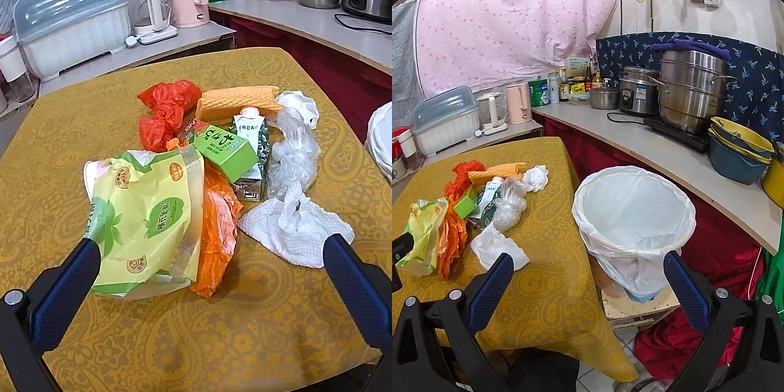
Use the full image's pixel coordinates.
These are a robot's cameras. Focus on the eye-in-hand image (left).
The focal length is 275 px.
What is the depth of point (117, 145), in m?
0.44
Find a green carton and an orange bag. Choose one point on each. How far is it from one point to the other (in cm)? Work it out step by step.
Green carton: pixel (227, 149), depth ≈ 28.3 cm
Orange bag: pixel (215, 238), depth ≈ 23.0 cm
Difference in the image plane ≈ 7.9 cm
Depth difference = 28.3 − 23.0 = 5.3 cm
Straight-line distance = √(difference in the image plane² + depth difference²) = √(7.9² + 5.3²) = 9.5 cm
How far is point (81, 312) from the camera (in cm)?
24.2
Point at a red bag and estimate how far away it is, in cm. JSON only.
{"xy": [166, 111], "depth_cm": 39.9}
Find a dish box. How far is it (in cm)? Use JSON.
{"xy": [75, 24], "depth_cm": 71.7}
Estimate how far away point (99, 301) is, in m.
0.25
